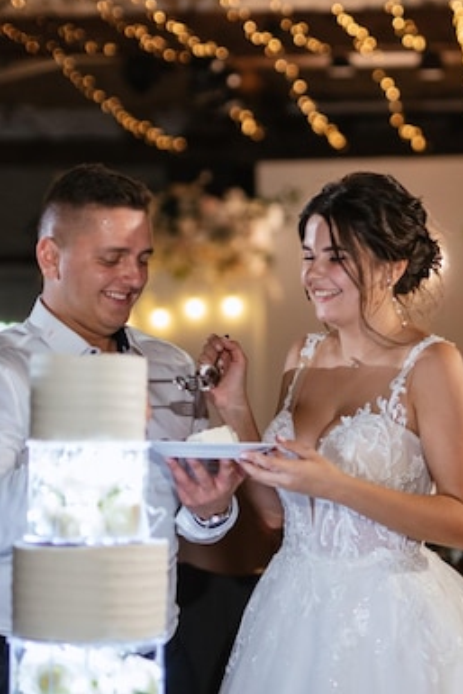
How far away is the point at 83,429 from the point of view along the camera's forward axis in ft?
7.60

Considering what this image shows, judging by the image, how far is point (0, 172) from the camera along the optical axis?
53.2 feet

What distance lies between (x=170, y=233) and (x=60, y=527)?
10274 mm

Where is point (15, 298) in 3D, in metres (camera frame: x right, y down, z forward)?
(-1.93, -0.43, 16.26)

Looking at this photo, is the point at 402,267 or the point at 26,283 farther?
the point at 26,283

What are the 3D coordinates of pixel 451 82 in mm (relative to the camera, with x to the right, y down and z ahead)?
(1766, -2126, 14683)

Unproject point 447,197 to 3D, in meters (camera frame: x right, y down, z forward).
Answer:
(1.45, -1.00, 12.25)

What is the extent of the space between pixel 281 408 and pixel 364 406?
0.28m

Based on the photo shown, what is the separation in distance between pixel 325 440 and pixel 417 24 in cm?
726

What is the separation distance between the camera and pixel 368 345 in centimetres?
365

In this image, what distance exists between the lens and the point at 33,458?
7.81 ft

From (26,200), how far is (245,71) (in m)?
3.67

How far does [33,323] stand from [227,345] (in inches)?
14.9

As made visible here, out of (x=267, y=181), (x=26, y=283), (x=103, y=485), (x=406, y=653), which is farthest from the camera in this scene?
(x=26, y=283)

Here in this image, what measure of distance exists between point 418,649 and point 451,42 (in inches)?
309

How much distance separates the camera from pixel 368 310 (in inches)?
142

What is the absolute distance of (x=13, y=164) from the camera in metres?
15.8

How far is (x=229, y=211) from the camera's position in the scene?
40.6 ft

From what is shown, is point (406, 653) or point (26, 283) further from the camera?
point (26, 283)

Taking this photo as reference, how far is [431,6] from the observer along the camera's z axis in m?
10.1

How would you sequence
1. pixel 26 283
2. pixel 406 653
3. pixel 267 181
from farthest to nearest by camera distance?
pixel 26 283 → pixel 267 181 → pixel 406 653

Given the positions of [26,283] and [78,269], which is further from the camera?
[26,283]

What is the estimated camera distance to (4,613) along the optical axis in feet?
10.6
